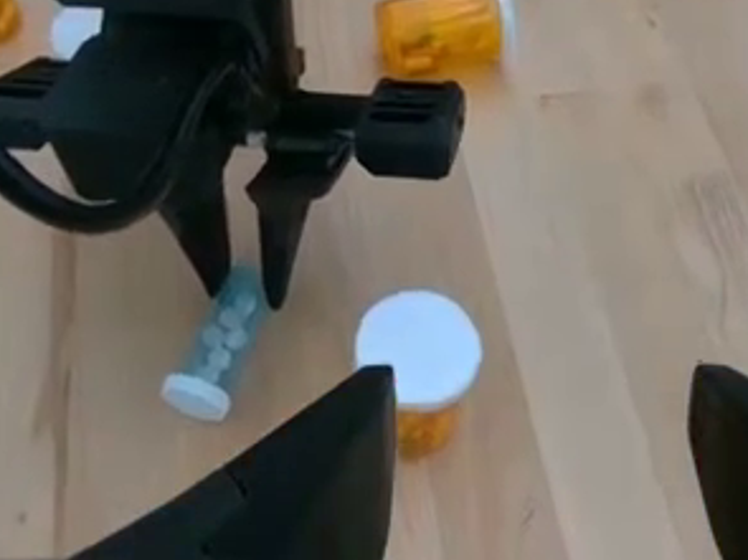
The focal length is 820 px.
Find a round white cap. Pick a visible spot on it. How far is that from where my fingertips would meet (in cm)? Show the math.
Where the fingertips would meet: at (543, 394), depth ≈ 10.9 cm
Round white cap: at (417, 330), depth ≈ 29.3 cm
Forward = object depth - fingertip depth = 29.3 - 10.9 = 18.4 cm
Right of the fingertips ≈ -2.7 cm
Down from the fingertips ≈ 0.9 cm
Straight-line distance = √(forward² + right² + down²) = √(18.4² + (-2.7)² + 0.9²) = 18.6 cm
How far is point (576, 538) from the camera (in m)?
0.324
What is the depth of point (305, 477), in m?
0.072
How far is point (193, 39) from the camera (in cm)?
24.2
